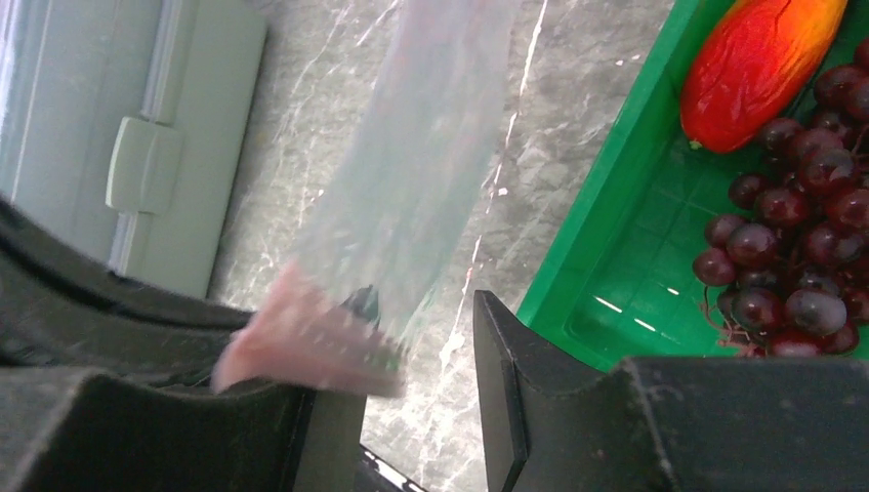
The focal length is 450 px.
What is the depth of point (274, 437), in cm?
6.2
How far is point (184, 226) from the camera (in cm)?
49.4
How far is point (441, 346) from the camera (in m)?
0.37
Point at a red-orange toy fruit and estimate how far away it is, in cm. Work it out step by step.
Position in the image: (763, 62)
Edge pixels: (713, 29), (797, 91)
Size in the image = √((797 - 713)² + (91 - 29)²) = 104 px
Real size ≈ 5.4 cm
Depth = focal length × real size / size in the image = 450 × 5.4 / 104 = 23.4 cm
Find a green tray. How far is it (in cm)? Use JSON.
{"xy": [605, 215], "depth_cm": 27.4}
